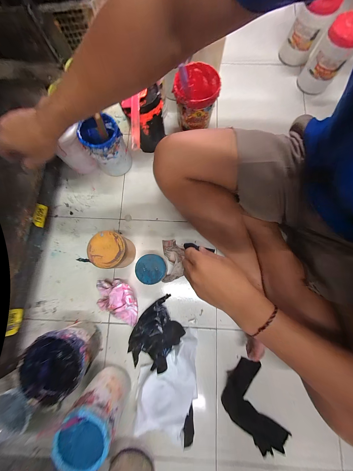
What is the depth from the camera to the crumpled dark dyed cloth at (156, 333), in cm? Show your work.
Opposite edges: (170, 294), (133, 364)
Real size across the line of sight ~ 20.6 cm
Size in the image = sqrt((170 - 133)**2 + (364 - 294)**2) = 79 px
Focal length ~ 160 px
Depth = focal length * real size / size in the image = 160 * 20.6 / 79 = 41.7 cm
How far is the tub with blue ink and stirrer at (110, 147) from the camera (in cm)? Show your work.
Opposite edges: (90, 117), (122, 175)
Real size across the line of sight ~ 19.0 cm
Size in the image = sqrt((122 - 90)**2 + (175 - 117)**2) = 66 px
Depth = focal length * real size / size in the image = 160 * 19.0 / 66 = 46.1 cm
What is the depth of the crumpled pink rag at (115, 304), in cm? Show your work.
Opposite edges: (121, 279), (121, 321)
Real size across the line of sight ~ 11.3 cm
Size in the image = 321 - 279 = 42 px
Depth = focal length * real size / size in the image = 160 * 11.3 / 42 = 43.0 cm
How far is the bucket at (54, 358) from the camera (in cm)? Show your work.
Opposite edges: (87, 321), (35, 403)
Real size across the line of sight ~ 22.9 cm
Size in the image = sqrt((87 - 35)**2 + (403 - 321)**2) = 97 px
Depth = focal length * real size / size in the image = 160 * 22.9 / 97 = 37.8 cm
